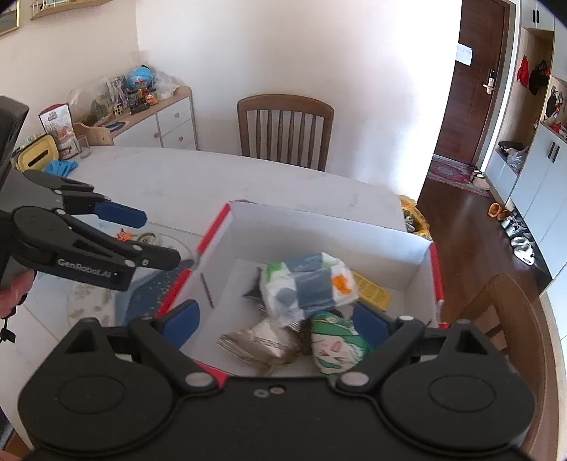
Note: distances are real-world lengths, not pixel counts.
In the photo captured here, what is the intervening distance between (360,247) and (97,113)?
1.255 metres

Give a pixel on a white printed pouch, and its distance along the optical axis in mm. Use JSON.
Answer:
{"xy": [308, 283], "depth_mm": 296}

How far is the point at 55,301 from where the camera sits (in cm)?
33.7

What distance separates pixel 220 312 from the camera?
350 millimetres

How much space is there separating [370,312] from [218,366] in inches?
9.69

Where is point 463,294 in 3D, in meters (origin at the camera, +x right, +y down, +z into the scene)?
(1.097, 0.311, 1.256)

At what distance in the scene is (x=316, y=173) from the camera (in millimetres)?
623

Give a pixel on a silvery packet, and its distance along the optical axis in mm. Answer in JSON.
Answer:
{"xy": [258, 342], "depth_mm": 273}

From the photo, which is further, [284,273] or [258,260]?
[258,260]

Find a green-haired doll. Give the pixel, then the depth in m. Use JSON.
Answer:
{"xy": [336, 344], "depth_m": 0.252}

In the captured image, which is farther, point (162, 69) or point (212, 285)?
point (162, 69)

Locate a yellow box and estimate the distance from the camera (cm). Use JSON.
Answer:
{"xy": [372, 290], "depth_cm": 33.6}

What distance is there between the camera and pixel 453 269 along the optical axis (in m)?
1.399

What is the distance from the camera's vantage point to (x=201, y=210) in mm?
517

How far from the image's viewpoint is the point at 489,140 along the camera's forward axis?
2.016 meters

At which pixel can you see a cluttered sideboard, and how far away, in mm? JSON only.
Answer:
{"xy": [141, 117], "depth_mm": 969}

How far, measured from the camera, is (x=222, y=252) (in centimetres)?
34.7

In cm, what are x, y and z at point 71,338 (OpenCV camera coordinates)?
(-6.8, 3.2, 6.3)

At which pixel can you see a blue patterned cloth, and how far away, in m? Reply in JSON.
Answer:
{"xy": [149, 294], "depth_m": 0.369}

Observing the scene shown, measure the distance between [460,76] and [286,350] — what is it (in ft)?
9.935

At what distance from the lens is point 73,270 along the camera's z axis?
0.118m

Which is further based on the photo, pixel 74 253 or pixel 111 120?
pixel 111 120

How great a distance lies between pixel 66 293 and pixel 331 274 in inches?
17.74
